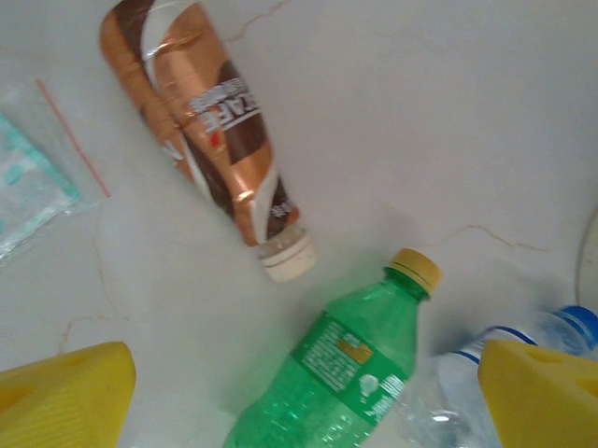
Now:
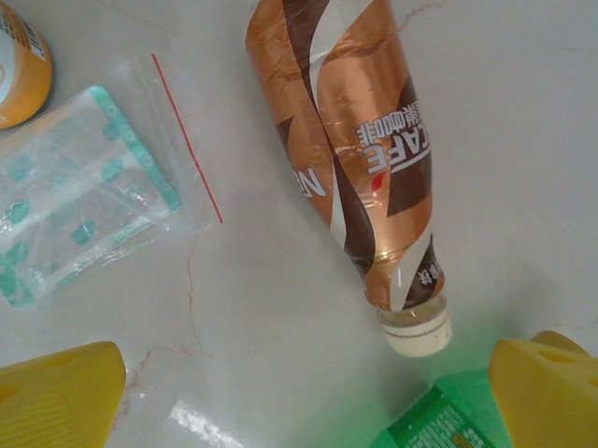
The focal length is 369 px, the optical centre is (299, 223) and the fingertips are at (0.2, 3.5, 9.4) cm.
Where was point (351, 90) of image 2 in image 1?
[179, 74]
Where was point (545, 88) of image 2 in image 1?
[365, 64]
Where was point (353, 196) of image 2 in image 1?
[201, 154]
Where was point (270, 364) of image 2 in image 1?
[179, 316]
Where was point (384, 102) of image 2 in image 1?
[208, 80]
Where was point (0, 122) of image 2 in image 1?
out of view
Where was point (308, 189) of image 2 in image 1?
[172, 158]
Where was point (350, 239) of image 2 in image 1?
[214, 192]
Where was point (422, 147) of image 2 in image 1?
[246, 109]
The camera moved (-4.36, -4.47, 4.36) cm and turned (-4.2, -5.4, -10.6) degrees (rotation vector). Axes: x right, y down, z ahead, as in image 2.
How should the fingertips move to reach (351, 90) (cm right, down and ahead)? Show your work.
In image 1: (179, 74)
Lens distortion: small
Corrected for the turn = (179, 74) rotated by (4.2, 5.4, 10.6) degrees = (245, 29)
Shift in x = 245 - 351 = -106 px
Pixels from centre = 245 - 299 = -54 px
Depth = (focal length × move right - pixels from centre × move ahead) / shift = (369 × (-4.36) - (-54) × 4.36) / (-106) = (-1608.84 - (-235.44)) / (-106) = -1373.4 / (-106) = 13.0 cm
Right of the camera = (x - centre x) × depth / focal length = (351 - 299) × 13.0 / 369 = 1.8 cm
Down from the camera = (y - centre y) × depth / focal length = (90 - 223) × 13.0 / 369 = -4.7 cm
From the fingertips = (right, down, depth) - fingertips = (1.8, -4.7, 13.0) - (0.2, 3.5, 9.4) = (1.6, -8.2, 3.6) cm
Between the fingers? no
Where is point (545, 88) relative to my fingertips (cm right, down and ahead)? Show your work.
In image 1: (365, 64)
Lens distortion: small
Corrected for the turn = (365, 64) rotated by (4.2, 5.4, 10.6) degrees = (437, 46)
Shift in x = 437 - 545 = -108 px
Pixels from centre = 437 - 299 = 138 px
Depth = (focal length × move right - pixels from centre × move ahead) / shift = (369 × (-4.36) - 138 × 4.36) / (-108) = (-1608.84 - 601.68) / (-108) = -2210.52 / (-108) = 20.5 cm
Right of the camera ≈ 13.9 cm
Down from the camera ≈ -7.6 cm
From the fingertips = (right, down, depth) - fingertips = (13.9, -7.6, 20.5) - (0.2, 3.5, 9.4) = (13.7, -11.1, 11.1) cm
Between the fingers? no
